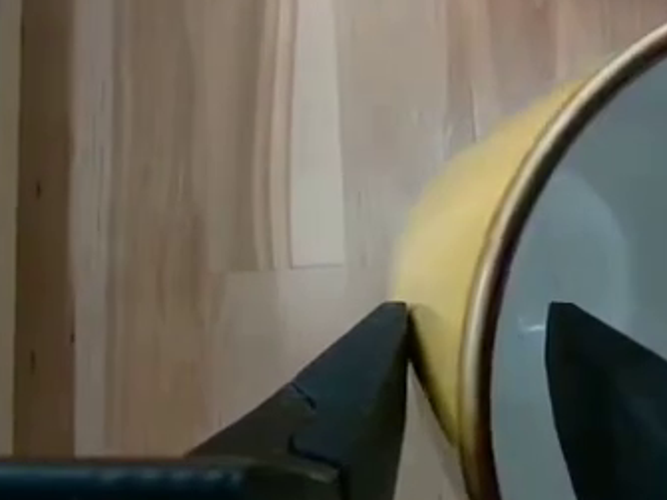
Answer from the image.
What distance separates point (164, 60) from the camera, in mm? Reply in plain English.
Point (164, 60) appears at a camera distance of 224 millimeters.
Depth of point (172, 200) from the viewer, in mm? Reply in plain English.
Point (172, 200) lies at roughly 218 millimeters from the camera.
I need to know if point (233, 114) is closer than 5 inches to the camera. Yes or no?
no
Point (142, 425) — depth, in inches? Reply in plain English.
Point (142, 425) appears at a camera distance of 8.4 inches.
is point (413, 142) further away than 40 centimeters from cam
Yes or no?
no
